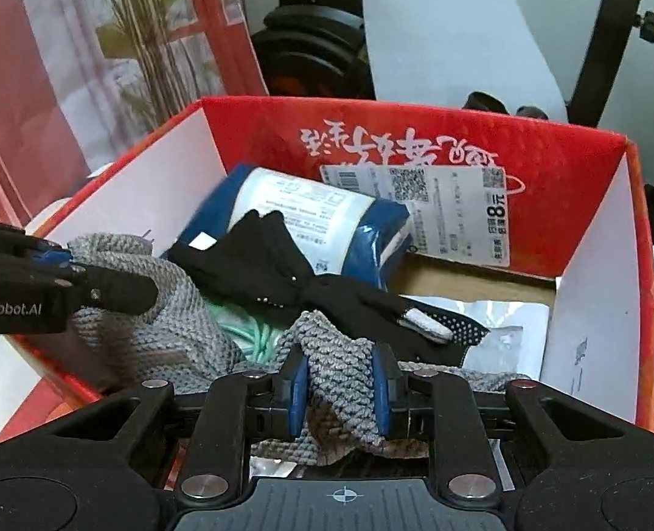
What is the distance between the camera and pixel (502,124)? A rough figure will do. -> 23cm
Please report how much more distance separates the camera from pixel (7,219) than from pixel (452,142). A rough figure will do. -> 22cm
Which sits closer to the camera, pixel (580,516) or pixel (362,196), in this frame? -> Pixel (580,516)
